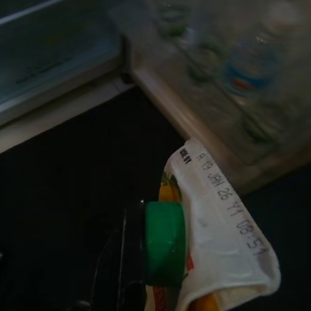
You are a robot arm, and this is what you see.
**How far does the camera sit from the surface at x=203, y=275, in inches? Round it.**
about 3 in

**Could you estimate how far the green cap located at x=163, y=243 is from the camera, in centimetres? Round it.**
about 8 cm

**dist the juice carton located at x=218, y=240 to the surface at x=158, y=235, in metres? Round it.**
about 0.02 m

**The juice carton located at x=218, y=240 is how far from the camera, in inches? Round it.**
about 3 in

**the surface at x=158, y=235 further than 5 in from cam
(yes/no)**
no

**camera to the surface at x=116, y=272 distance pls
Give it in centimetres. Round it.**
about 7 cm

